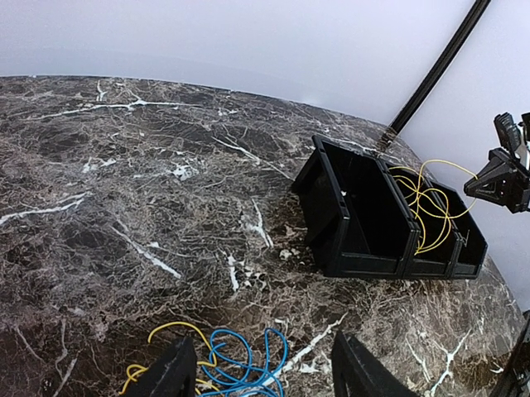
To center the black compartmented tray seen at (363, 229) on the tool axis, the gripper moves 15.0 cm to the right and 11.5 cm down.
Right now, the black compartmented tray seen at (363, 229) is 34.1 cm from the gripper tips.
